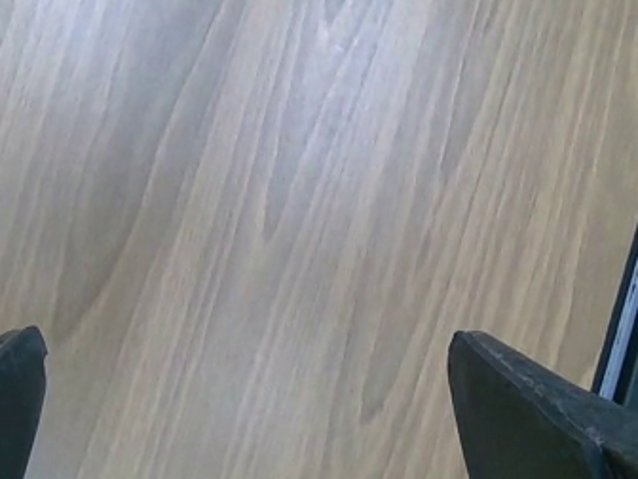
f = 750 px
[request] how far apart point [204, 147] and point [633, 154]
Options: 1255 millimeters | 217 millimeters | 389 millimeters | 699 millimeters
[reply] 217 millimeters
[request] Measured from the camera, is point [6, 246] farther than point [633, 154]?
Options: No | Yes
[reply] No
[request] What's the z-distance of point [468, 261] from the camera?
Options: 742 millimeters | 347 millimeters
[reply] 347 millimeters
[request] Give the depth of point [608, 65] relative to the camera.
Options: 377 millimeters | 774 millimeters | 1591 millimeters | 3270 millimeters
[reply] 377 millimeters
[request] How far does point [204, 147] lie from the point of view of this shot?
Options: 307 millimeters | 534 millimeters
[reply] 307 millimeters
[request] How far from point [608, 65] is point [6, 246]?
Options: 184 millimeters | 294 millimeters
[reply] 294 millimeters
